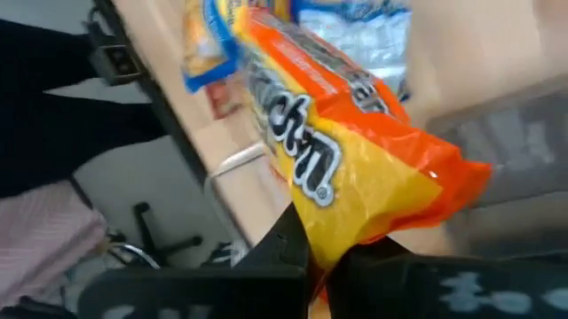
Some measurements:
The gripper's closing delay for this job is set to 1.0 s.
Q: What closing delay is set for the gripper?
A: 1.0 s
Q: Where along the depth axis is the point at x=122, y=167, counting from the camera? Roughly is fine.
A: Its depth is about 182 cm.
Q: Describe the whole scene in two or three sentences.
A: A dark gripper holds an orange and yellow packet with large white lettering in the middle of the view. Behind it are more packets and a grey, see-through container. On the left, the floor and the dark-clothed legs of a person can be seen, along with what looks like the base of a chair.
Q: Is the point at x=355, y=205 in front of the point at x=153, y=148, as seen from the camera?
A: Yes
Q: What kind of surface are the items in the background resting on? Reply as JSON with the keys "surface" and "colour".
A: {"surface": "tabletop", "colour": "light tan"}
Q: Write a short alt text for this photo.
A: Gripper holding a bright snack-style packet
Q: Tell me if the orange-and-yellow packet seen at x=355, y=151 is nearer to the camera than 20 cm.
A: Yes
